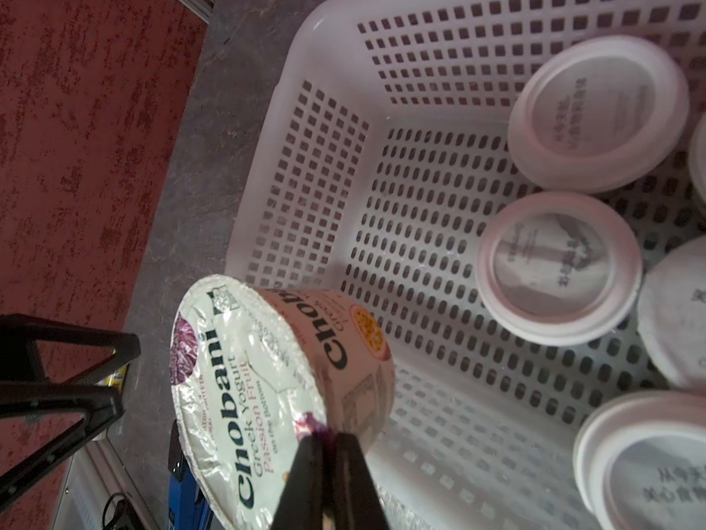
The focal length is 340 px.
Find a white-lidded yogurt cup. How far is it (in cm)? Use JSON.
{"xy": [597, 122], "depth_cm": 17.3}
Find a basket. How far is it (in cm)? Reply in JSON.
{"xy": [384, 173], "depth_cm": 32.0}
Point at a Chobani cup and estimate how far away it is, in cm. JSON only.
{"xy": [283, 370], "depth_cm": 10.3}
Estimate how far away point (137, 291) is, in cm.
58.6
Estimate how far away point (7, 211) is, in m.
0.494
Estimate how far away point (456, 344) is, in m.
0.265
